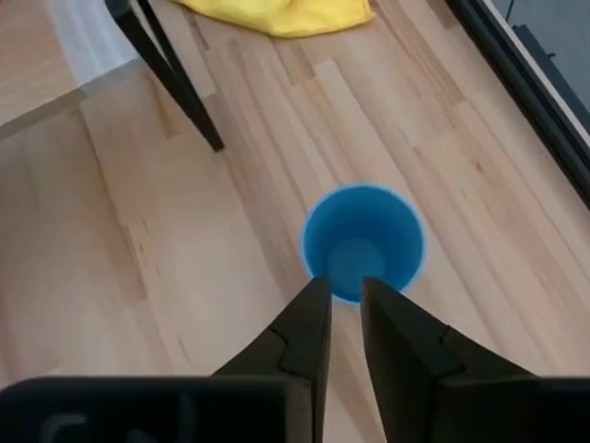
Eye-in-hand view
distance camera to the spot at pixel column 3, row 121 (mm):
248
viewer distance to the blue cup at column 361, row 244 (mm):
354
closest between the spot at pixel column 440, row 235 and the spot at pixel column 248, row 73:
spot at pixel column 440, row 235
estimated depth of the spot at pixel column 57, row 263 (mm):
379
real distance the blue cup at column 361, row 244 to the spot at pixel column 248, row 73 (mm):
208
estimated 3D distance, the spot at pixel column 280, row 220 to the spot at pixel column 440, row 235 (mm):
143
